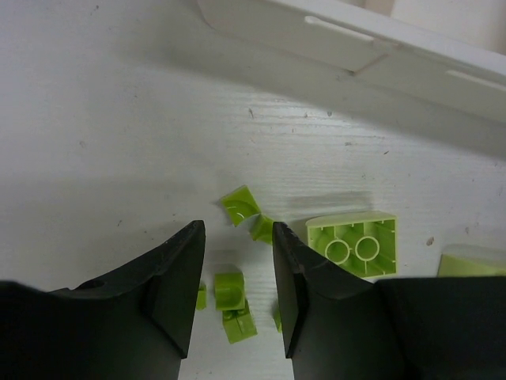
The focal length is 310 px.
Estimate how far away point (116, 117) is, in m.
0.160
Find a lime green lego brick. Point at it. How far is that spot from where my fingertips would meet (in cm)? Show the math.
Where the fingertips would meet: at (242, 228), depth ≈ 14.9 cm
Lime green lego brick: at (239, 203), depth ≈ 16.3 cm
Forward = object depth - fingertip depth = 16.3 - 14.9 = 1.4 cm
Right of the fingertips ≈ -0.2 cm
Down from the fingertips ≈ -1.1 cm
Total distance = sqrt(forward^2 + right^2 + down^2) = sqrt(1.4^2 + (-0.2)^2 + (-1.1)^2) = 1.8 cm
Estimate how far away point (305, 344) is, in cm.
6.5
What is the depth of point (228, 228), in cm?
17.2
